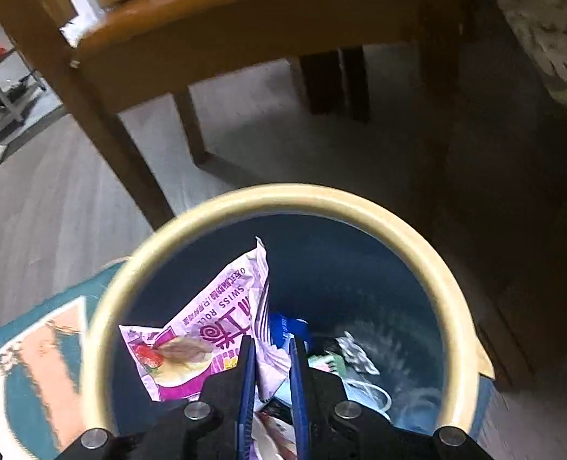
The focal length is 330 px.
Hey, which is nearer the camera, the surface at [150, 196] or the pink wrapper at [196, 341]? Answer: In the depth comparison of the surface at [150, 196] and the pink wrapper at [196, 341], the closer one is the pink wrapper at [196, 341].
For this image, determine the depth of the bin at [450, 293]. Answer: The photo places the bin at [450, 293] at a depth of 17.7 centimeters.
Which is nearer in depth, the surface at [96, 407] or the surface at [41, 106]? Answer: Measured from the camera, the closer of the surface at [96, 407] and the surface at [41, 106] is the surface at [96, 407].
